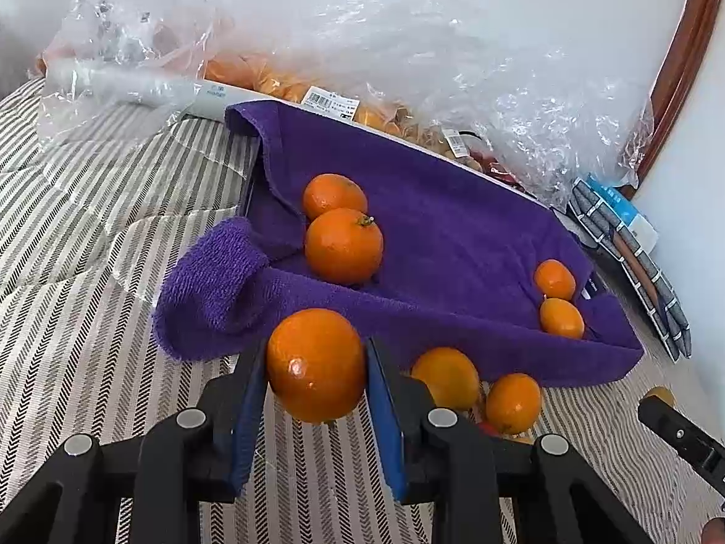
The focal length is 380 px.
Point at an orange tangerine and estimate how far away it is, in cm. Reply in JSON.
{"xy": [315, 365], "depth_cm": 10.1}
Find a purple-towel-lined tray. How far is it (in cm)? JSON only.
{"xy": [445, 217], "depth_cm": 31.7}
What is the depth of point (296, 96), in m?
0.38
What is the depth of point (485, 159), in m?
0.42
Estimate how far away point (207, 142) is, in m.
0.29
